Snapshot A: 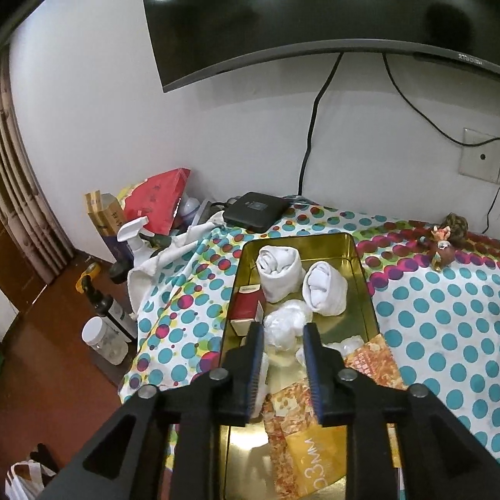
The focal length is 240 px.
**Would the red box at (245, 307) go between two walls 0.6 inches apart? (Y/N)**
N.

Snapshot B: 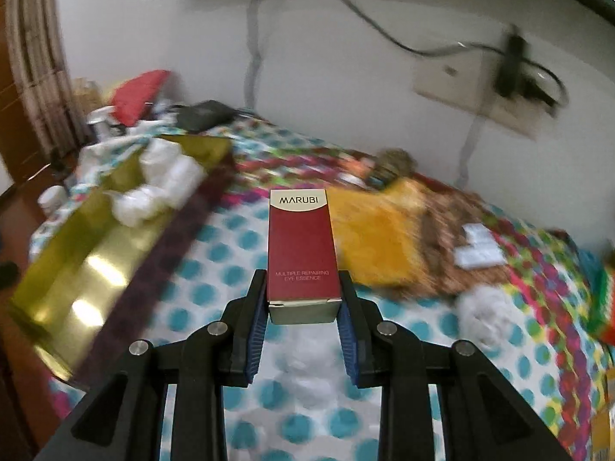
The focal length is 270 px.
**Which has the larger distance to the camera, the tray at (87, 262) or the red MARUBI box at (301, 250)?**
The tray.

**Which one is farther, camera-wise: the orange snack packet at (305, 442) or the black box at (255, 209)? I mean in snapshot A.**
The black box.

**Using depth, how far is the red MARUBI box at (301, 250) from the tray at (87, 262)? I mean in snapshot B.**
11.5 inches.

